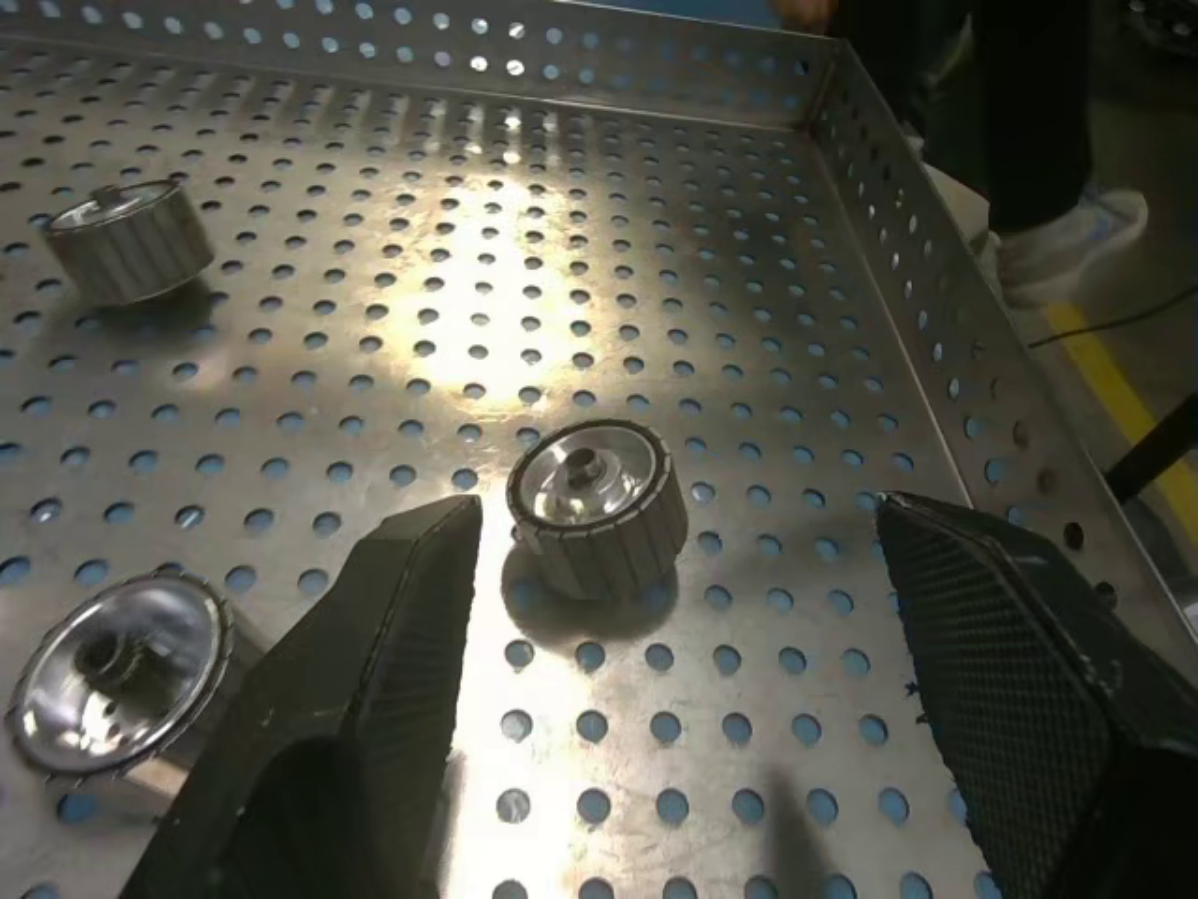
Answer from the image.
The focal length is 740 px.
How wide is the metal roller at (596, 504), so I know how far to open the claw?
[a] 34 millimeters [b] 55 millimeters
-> a
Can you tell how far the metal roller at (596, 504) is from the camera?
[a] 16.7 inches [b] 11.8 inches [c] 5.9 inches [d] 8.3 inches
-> c
